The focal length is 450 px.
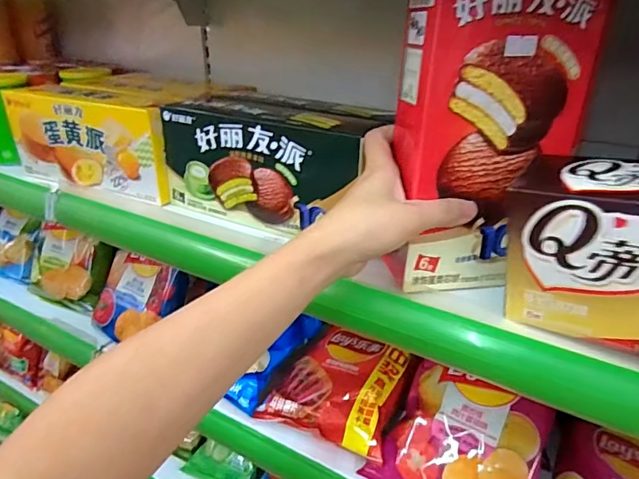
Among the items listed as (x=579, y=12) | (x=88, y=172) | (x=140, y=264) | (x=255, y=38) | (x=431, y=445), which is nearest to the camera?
(x=579, y=12)

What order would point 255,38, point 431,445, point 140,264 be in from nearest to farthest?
point 431,445 < point 140,264 < point 255,38

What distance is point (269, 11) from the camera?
74.5 cm

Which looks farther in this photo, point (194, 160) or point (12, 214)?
point (12, 214)

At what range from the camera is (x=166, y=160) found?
49.1 cm

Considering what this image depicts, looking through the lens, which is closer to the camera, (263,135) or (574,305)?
(574,305)

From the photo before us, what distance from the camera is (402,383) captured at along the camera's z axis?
0.537 meters

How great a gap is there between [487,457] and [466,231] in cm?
24.2

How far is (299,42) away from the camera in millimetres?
802

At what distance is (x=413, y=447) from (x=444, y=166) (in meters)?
0.305

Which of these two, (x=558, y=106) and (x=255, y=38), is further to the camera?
(x=255, y=38)

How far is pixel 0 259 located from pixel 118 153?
0.486m

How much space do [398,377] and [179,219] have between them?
0.316 m

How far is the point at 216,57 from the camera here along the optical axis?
73.2 cm

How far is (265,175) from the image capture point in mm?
427

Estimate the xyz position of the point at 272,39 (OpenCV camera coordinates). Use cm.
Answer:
(-8.0, -34.3, 77.8)

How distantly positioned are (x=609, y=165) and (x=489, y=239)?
96 millimetres

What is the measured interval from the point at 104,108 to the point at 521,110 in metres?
0.414

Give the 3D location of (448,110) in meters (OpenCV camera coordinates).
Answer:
(0.086, -0.086, 0.303)

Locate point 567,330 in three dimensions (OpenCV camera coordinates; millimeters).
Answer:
(168, 62, 308)

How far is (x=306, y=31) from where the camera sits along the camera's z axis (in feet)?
2.607

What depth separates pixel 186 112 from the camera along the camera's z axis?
17.91 inches

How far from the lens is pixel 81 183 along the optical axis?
0.544 meters
